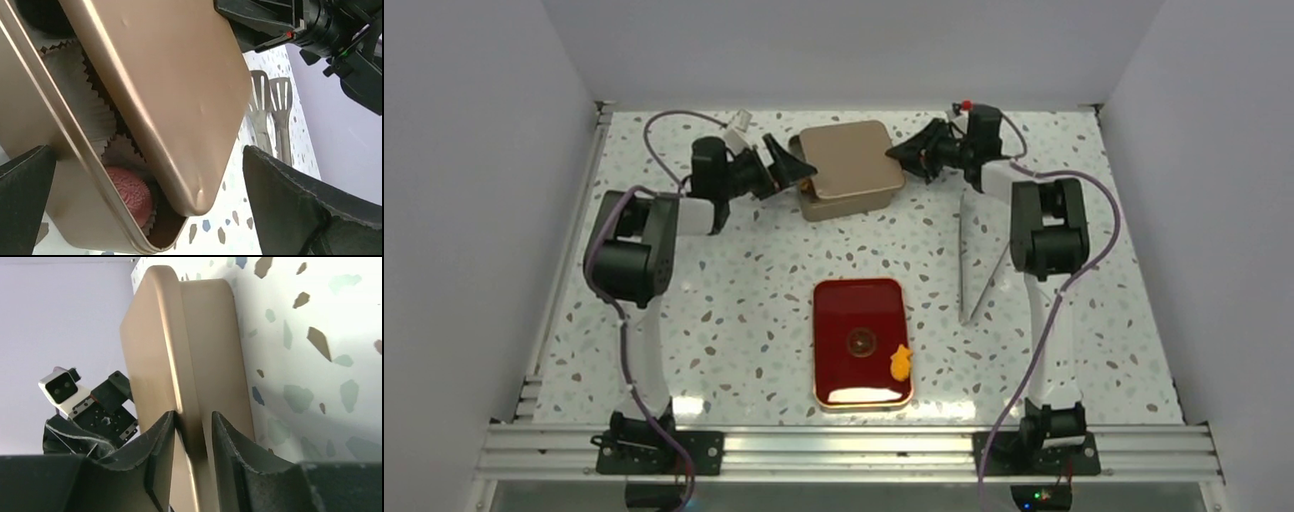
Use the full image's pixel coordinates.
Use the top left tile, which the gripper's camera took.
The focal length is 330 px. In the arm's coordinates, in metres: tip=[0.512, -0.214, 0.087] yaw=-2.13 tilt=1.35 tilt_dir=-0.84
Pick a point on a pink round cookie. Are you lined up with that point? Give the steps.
Pink round cookie: at (129, 189)
Spot straight below the gripper: (147, 151)
Gap right in the image ≈ 0.016 m (measured parallel to the ground, though from here the point appears left of the landing spot)
Gap up in the image ≈ -0.014 m
Image right, in the arm's axes = (cos(yaw), sin(yaw)) = (cos(-2.13), sin(-2.13)) = (-0.531, -0.848)
Image up, in the arm's axes = (-sin(yaw), cos(yaw)) = (0.848, -0.531)
Move = gap right × image right + gap up × image up = 0.016 × (-0.531, -0.848) + (-0.014) × (0.848, -0.531) = (-0.020, -0.006) m
Target = tip + move = (0.512, -0.214) + (-0.020, -0.006) = (0.492, -0.220) m
Length of the move = √((-0.020)² + (-0.006)²) = 0.021 m
Lined up (within 0.02 m)? 0.021 ≥ 0.02, so no
